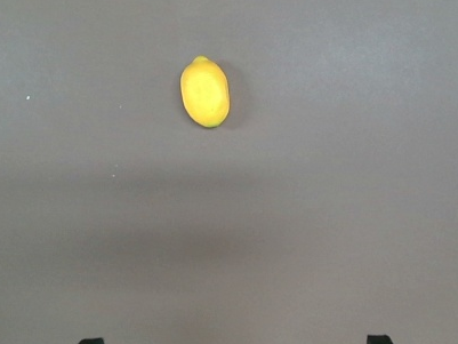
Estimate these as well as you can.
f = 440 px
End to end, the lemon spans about 8.7 centimeters.
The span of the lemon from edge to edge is 5.8 centimeters.
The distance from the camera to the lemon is 55.3 centimeters.
